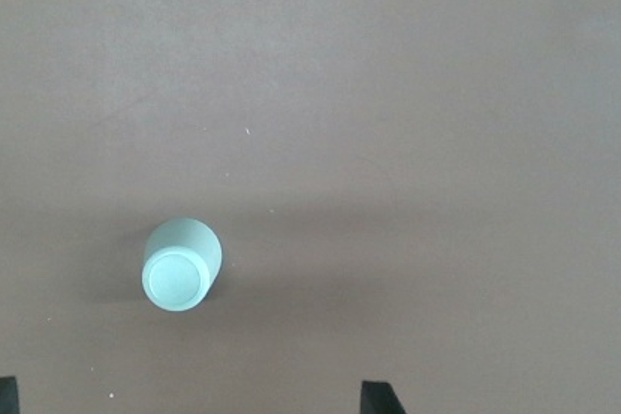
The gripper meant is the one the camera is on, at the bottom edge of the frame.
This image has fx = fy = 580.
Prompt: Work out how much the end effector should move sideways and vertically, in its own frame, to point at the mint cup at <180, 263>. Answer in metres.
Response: Left 0.031 metres, down 0.042 metres.

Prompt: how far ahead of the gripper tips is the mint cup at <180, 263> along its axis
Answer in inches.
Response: 12.3 inches.

